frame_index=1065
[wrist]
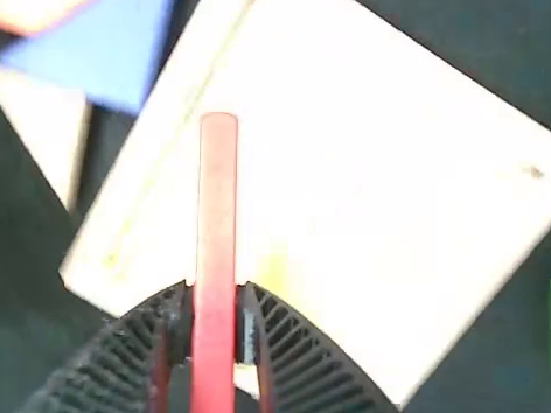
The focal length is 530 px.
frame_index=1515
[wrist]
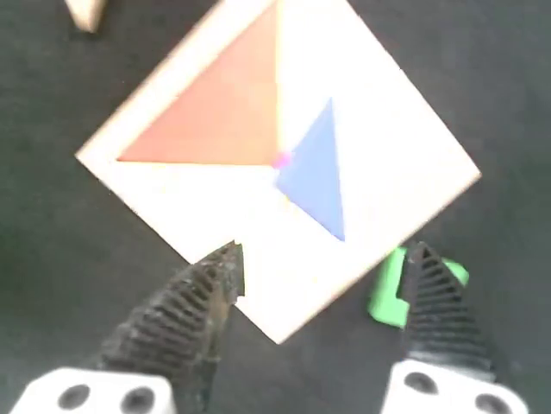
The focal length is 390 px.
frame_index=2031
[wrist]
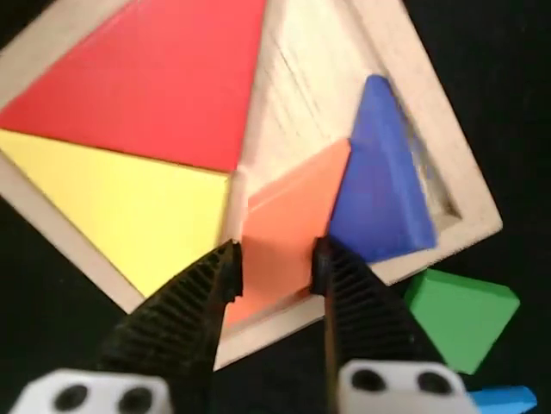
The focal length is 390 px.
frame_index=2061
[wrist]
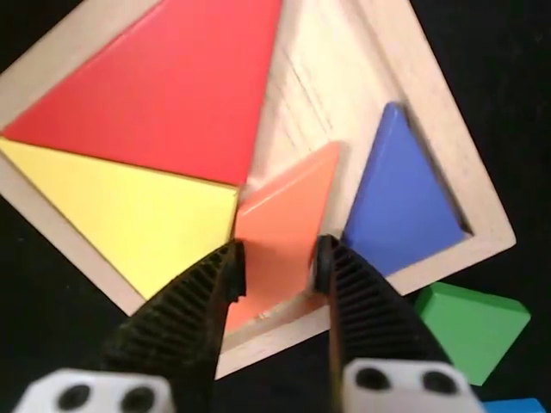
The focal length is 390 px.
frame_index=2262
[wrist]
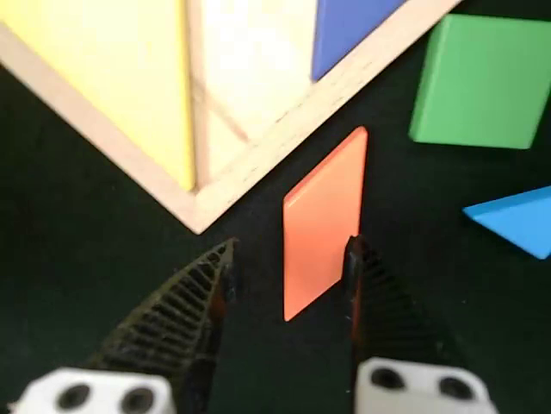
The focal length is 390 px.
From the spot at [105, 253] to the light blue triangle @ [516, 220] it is 0.143 m.
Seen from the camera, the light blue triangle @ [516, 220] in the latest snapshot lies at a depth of 0.131 m.
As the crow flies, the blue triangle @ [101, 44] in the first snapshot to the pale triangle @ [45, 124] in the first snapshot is 0.031 m.
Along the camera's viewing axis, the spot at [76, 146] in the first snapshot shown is 0.163 m out.
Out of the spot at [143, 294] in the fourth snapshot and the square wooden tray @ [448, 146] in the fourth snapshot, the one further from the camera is the spot at [143, 294] in the fourth snapshot.
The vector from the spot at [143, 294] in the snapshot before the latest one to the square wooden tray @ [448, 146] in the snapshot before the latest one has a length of 0.105 m.
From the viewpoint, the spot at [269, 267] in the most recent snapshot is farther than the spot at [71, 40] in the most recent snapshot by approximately 0.034 m.
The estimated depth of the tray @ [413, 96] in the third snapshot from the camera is 0.103 m.
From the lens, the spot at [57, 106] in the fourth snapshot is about 0.103 m away.
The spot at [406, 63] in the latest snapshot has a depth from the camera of 0.119 m.
